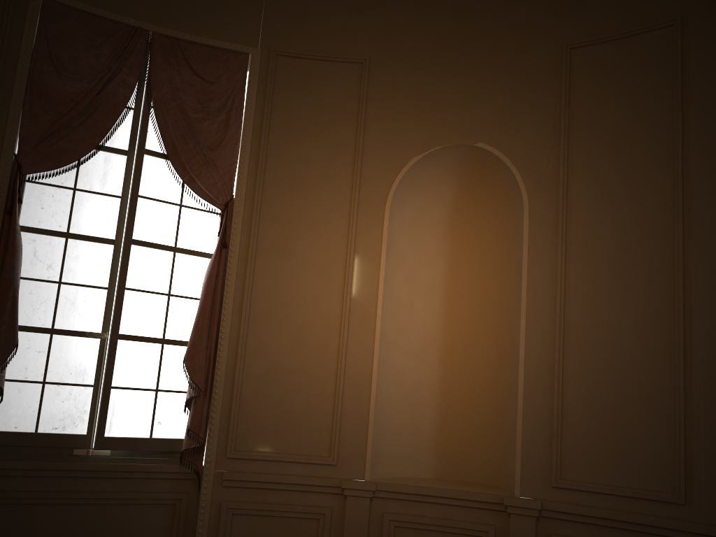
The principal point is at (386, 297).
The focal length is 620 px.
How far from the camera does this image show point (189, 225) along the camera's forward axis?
4251mm

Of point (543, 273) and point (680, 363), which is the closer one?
point (680, 363)

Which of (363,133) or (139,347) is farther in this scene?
(363,133)

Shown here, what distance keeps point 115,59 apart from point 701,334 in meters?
3.93

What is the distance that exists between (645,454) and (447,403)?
1383mm

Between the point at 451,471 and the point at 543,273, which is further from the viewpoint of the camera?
the point at 451,471

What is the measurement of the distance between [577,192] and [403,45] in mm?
1652

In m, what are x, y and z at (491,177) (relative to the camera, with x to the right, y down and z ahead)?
(0.74, -0.84, 4.37)

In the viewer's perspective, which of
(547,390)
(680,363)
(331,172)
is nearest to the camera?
(680,363)

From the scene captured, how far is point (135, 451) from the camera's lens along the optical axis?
3.98 m

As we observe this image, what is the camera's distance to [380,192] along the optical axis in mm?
4241

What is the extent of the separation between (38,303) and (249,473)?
1696 mm

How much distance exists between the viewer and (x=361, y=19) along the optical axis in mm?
4466

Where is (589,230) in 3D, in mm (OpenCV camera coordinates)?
(1241, -408, 3789)

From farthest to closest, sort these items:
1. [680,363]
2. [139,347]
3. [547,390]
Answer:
[139,347]
[547,390]
[680,363]

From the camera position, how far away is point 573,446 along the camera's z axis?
361 cm

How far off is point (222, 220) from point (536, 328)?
217 centimetres

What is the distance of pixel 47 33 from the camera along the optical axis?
12.6 feet

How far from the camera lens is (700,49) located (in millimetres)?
3610

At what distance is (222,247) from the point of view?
4100 millimetres

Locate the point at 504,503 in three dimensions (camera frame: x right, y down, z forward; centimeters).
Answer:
(69, 121, 364)

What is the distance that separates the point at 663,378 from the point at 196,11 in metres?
3.84

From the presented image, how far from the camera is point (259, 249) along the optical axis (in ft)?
13.6
